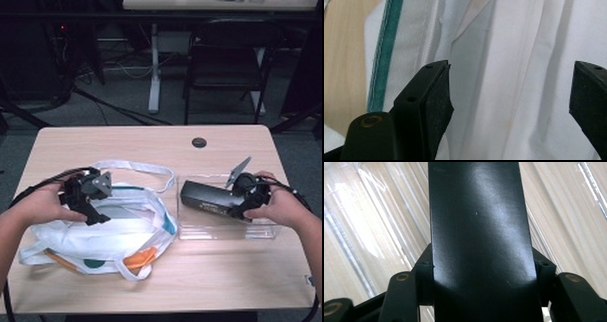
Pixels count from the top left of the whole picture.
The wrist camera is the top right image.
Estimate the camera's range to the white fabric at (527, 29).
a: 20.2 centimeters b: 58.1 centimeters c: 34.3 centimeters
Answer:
a: 20.2 centimeters
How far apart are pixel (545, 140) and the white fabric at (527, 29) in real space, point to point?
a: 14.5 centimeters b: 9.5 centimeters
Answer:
b: 9.5 centimeters
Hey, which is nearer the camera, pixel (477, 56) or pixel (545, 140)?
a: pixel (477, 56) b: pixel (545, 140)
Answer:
b: pixel (545, 140)
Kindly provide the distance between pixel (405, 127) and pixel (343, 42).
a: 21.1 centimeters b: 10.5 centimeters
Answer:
a: 21.1 centimeters
